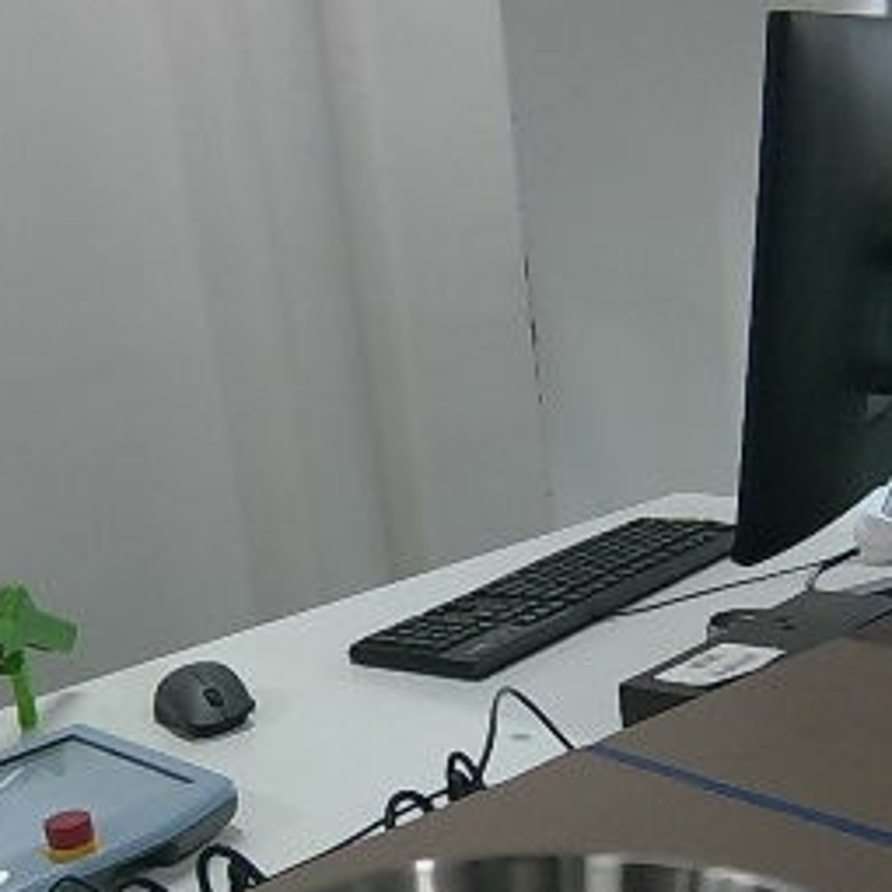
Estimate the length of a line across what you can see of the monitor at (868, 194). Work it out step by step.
Actual size: about 31.1 cm
Endpoints: (848, 509), (880, 20)
Apparent size = sqrt((880 - 848)^2 + (509 - 20)^2) = 490 px
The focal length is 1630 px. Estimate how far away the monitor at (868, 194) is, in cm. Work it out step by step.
Distance from the camera = focal length * actual size / apparent size = 1630 * 31.1 / 490 = 103.5 cm
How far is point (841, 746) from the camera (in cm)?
79.3
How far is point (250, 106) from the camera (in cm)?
272.6
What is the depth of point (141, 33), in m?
2.682
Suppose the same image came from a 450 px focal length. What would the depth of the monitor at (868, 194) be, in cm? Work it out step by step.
Distance from the camera = focal length * actual size / apparent size = 450 * 31.1 / 490 = 28.6 cm
